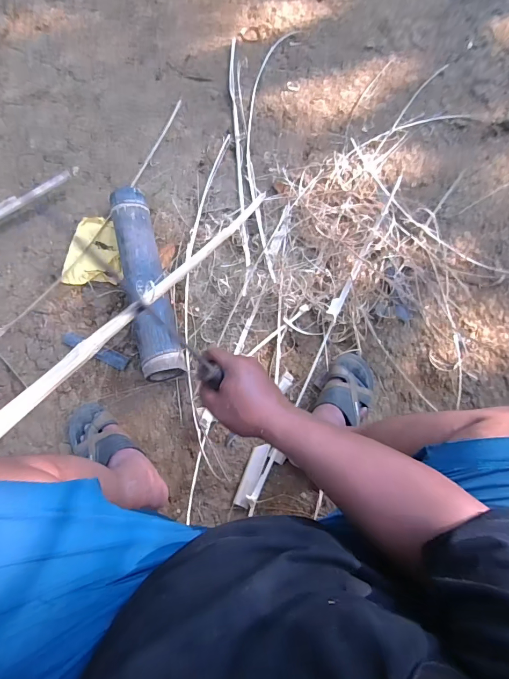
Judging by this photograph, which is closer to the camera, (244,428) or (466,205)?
(244,428)

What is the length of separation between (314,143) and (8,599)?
1.15 meters

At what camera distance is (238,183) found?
101.0cm

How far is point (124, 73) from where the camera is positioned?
3.778 ft

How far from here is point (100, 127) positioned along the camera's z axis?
1.09 metres

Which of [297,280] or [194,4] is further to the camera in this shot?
[194,4]

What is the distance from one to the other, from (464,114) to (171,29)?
95.7 cm

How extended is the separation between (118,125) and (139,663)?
4.032 ft

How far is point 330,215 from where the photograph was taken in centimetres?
96.7

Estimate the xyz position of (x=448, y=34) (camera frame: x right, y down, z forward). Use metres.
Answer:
(0.622, -0.979, 1.197)

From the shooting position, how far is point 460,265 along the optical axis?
3.098ft

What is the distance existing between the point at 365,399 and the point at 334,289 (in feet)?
0.88

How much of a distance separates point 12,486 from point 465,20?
5.663 ft

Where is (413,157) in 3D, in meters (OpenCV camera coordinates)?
(0.447, -0.511, 1.049)

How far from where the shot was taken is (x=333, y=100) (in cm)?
111.9

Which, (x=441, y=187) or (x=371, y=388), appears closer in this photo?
(x=371, y=388)

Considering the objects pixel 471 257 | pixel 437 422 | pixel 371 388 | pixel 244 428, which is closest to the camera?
pixel 244 428

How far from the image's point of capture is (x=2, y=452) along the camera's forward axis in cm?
83.1

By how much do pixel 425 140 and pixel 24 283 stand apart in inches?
46.20

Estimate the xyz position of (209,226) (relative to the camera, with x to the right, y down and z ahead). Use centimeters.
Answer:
(-11.7, -29.4, 97.2)

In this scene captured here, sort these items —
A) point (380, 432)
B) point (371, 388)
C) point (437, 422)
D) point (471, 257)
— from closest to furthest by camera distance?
point (437, 422) < point (380, 432) < point (371, 388) < point (471, 257)

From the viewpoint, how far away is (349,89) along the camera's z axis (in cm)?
113.2

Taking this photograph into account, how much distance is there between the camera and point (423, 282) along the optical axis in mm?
909
